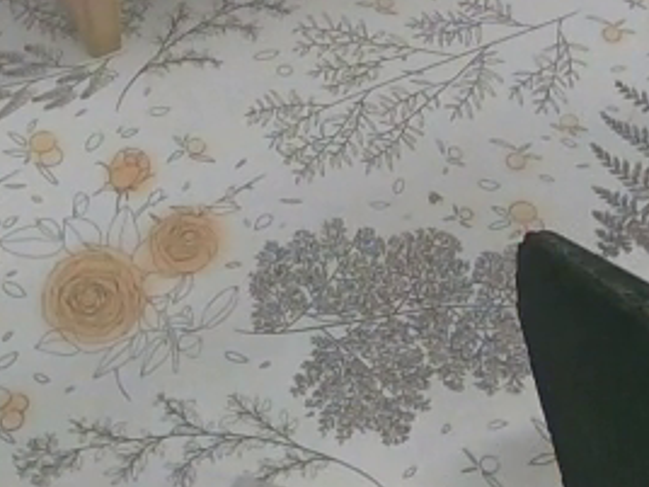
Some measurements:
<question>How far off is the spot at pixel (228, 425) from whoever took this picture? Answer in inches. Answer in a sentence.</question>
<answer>Relative to the camera, the spot at pixel (228, 425) sits at a depth of 14 inches.</answer>
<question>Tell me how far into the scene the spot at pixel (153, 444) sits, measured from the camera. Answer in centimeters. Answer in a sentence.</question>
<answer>The spot at pixel (153, 444) lies at roughly 35 centimeters from the camera.</answer>
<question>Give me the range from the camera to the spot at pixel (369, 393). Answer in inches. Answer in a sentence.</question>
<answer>The camera is separated from the spot at pixel (369, 393) by 14 inches.</answer>
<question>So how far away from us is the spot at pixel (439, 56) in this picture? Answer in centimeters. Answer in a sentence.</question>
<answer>In this image, the depth of the spot at pixel (439, 56) is roughly 43 centimeters.</answer>
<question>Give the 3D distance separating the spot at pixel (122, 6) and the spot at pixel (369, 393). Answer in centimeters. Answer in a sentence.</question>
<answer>The real-world distance between the spot at pixel (122, 6) and the spot at pixel (369, 393) is approximately 20 centimeters.</answer>
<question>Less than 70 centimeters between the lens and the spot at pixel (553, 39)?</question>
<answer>yes</answer>
